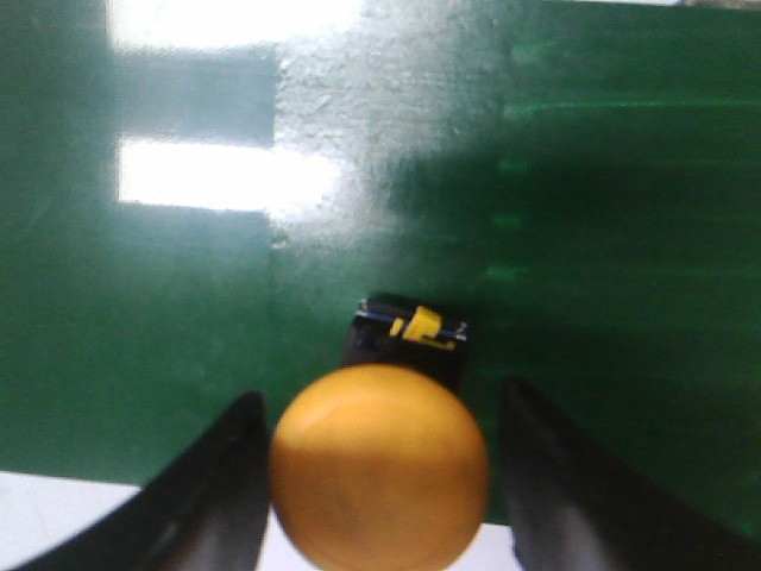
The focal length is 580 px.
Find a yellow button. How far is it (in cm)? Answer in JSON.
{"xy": [377, 465], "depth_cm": 10.3}
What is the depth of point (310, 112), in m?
0.164
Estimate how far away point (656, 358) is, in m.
0.164
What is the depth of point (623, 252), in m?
0.162
